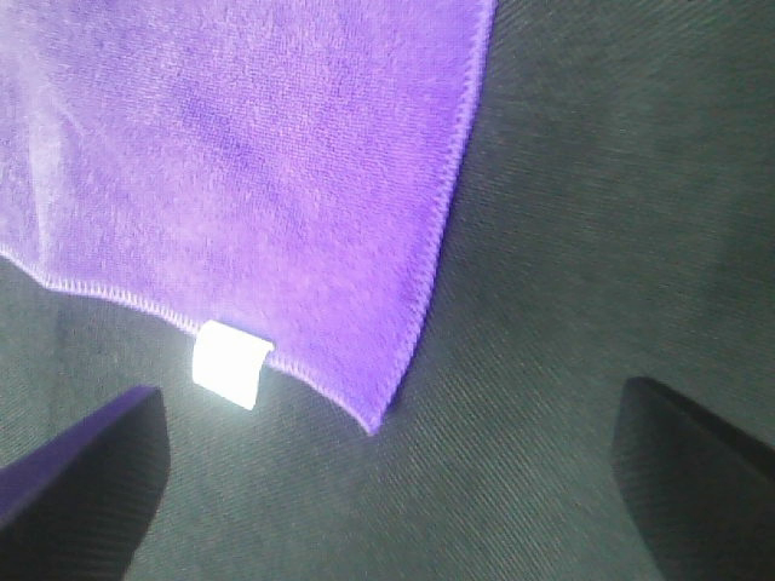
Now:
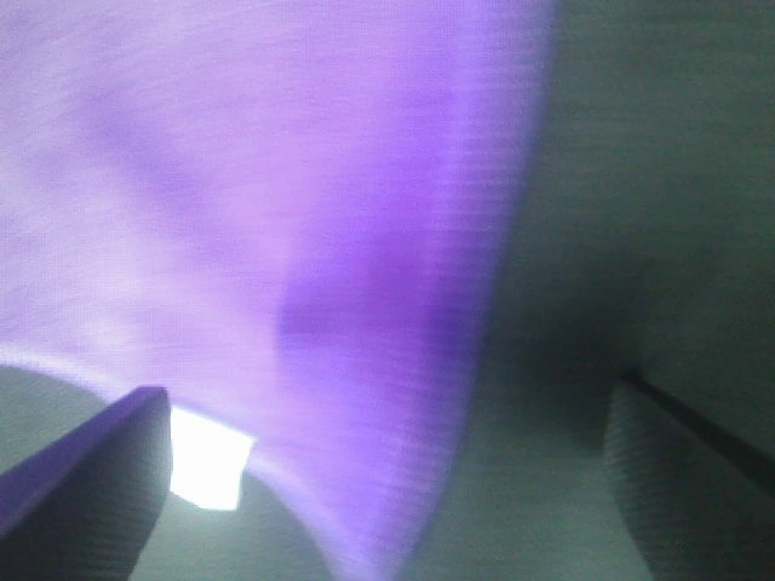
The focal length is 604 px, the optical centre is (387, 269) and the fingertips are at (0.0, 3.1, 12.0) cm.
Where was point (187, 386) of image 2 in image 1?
[227, 308]
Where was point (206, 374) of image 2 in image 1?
[243, 297]
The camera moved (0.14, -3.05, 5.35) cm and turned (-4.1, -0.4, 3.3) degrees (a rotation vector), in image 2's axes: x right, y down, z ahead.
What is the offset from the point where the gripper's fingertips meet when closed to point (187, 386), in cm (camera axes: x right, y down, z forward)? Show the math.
Match in image 1: (227, 308)
Lens distortion: small
Corrected for the turn = (227, 308) rotated by (4.1, 0.4, -3.3) degrees = (233, 274)
Shift in y = 274 - 386 = -112 px
Pixels from centre = 274 - 269 = 5 px
Depth = (focal length * move down - pixels from centre * move ahead) / shift = (604 * (-3.05) - 5 * 5.35) / (-112) = (-1842.2 - 26.75) / (-112) = -1868.95 / (-112) = 16.7 cm
Right of the camera = (x - centre x) * depth / focal length = (187 - 387) * 16.7 / 604 = -5.5 cm
Down from the camera = (y - centre y) * depth / focal length = (386 - 269) * 16.7 / 604 = 3.2 cm
Offset = (right, down, depth) - fingertips = (-5.5, 3.2, 16.7) - (0.0, 3.1, 12.0) = (-5.5, 0.1, 4.7) cm
Between the fingers? no
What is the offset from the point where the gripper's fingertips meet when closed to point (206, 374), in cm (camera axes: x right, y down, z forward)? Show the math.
Match in image 1: (243, 297)
Lens distortion: small
Corrected for the turn = (243, 297) rotated by (4.1, 0.4, -3.3) degrees = (248, 262)
Shift in y = 262 - 374 = -112 px
Pixels from centre = 262 - 269 = -7 px
Depth = (focal length * move down - pixels from centre * move ahead) / shift = (604 * (-3.05) - (-7) * 5.35) / (-112) = (-1842.2 - (-37.45)) / (-112) = -1804.75 / (-112) = 16.1 cm
Right of the camera = (x - centre x) * depth / focal length = (206 - 387) * 16.1 / 604 = -4.8 cm
Down from the camera = (y - centre y) * depth / focal length = (374 - 269) * 16.1 / 604 = 2.8 cm
Offset = (right, down, depth) - fingertips = (-4.8, 2.8, 16.1) - (0.0, 3.1, 12.0) = (-4.8, -0.3, 4.1) cm
Between the fingers? no
